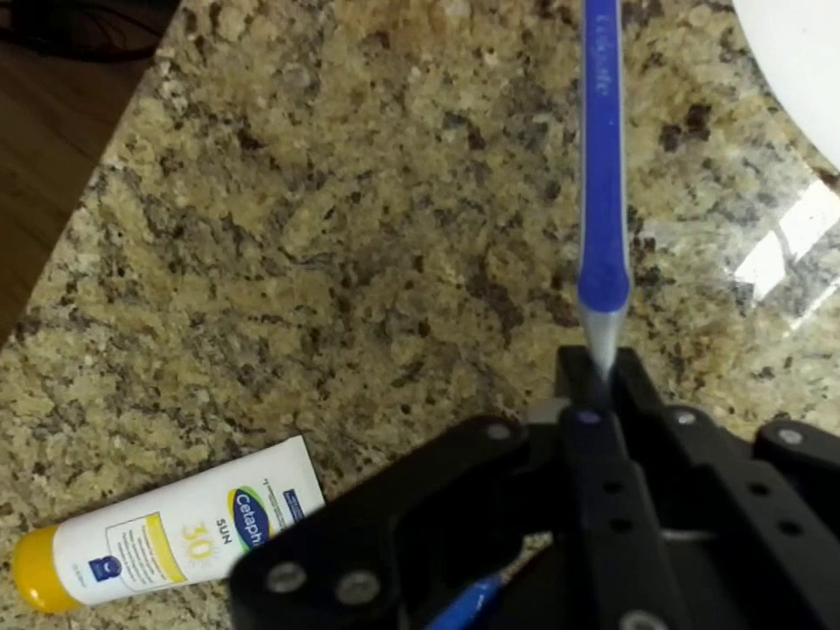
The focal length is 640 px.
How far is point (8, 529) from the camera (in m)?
0.354
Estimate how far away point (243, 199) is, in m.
0.286
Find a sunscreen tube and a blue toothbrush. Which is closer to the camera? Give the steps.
Sunscreen tube: at (160, 541), depth ~ 30.2 cm
Blue toothbrush: at (604, 268), depth ~ 14.8 cm
Compare the depths: 14.8 < 30.2
Answer: blue toothbrush
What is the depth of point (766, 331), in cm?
24.5
